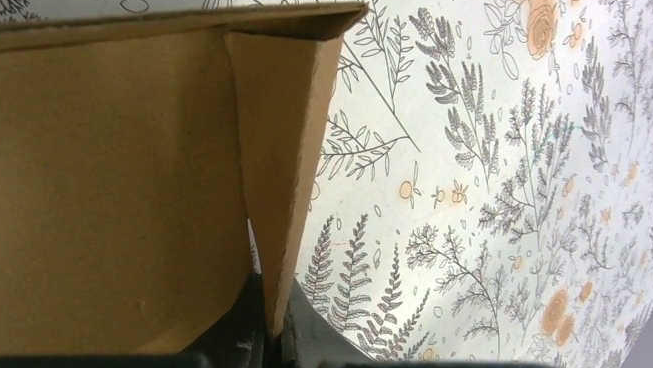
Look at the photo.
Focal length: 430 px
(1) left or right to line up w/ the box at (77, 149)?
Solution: left
